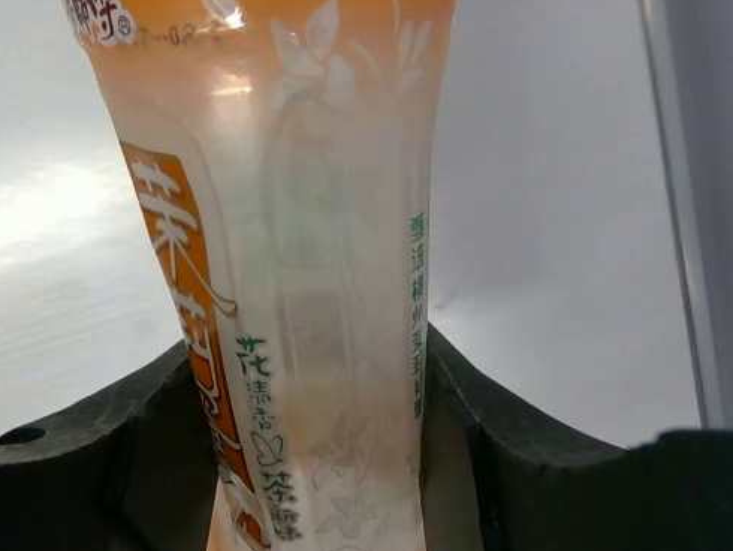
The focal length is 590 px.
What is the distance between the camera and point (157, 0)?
0.073m

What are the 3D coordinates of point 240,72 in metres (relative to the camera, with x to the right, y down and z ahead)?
(-0.017, -0.027, 0.078)

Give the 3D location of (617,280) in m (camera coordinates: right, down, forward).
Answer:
(0.131, 0.003, 0.311)

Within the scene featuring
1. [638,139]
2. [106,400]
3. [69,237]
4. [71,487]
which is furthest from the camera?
[638,139]

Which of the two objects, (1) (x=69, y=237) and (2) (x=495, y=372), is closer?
(1) (x=69, y=237)

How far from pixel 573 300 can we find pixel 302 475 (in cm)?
23.6

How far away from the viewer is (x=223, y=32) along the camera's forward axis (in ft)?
0.246

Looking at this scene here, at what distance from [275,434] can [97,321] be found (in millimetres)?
203

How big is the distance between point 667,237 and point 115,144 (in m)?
0.275

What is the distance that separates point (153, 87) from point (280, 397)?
54 mm

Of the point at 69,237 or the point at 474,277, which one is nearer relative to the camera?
the point at 69,237

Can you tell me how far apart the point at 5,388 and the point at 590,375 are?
301 mm

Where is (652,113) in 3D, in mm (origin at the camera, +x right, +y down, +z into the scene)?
(140, -79, 288)

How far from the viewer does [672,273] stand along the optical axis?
1.038 ft

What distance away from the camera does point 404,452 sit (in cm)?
11.8

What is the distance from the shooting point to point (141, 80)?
0.079 meters

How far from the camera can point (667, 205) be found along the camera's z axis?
30.5 centimetres

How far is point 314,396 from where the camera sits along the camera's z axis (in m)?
0.103

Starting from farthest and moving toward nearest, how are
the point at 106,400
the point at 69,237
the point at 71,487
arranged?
the point at 69,237 > the point at 106,400 > the point at 71,487

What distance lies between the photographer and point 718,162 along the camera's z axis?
0.303m

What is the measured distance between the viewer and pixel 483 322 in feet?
1.005

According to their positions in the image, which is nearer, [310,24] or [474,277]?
[310,24]

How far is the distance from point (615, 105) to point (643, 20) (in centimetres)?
4.1
